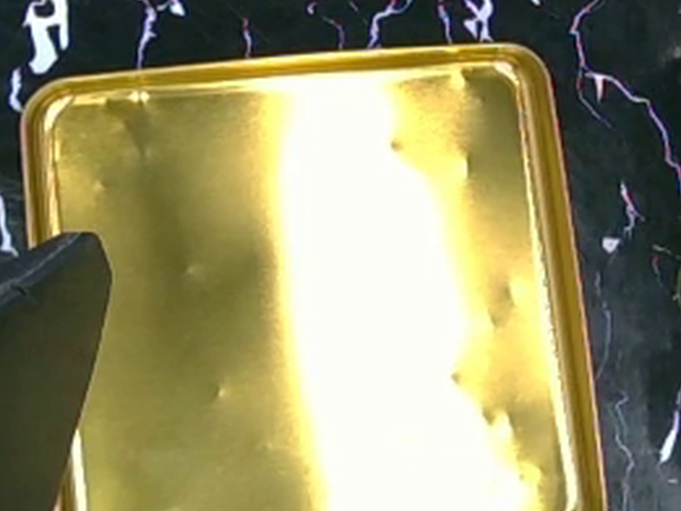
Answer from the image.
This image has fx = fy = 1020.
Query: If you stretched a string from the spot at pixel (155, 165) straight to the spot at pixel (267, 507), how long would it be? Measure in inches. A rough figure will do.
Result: Straight line: 5 inches.
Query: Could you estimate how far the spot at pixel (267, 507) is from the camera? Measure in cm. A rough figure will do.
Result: 34 centimetres from the camera.
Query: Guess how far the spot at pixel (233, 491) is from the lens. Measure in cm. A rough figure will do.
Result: It's roughly 34 centimetres from the lens.
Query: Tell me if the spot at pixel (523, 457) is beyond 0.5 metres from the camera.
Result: No.
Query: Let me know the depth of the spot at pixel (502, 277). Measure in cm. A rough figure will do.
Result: 35 centimetres from the camera.
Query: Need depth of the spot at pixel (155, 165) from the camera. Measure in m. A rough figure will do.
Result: Looks like 0.33 metres.
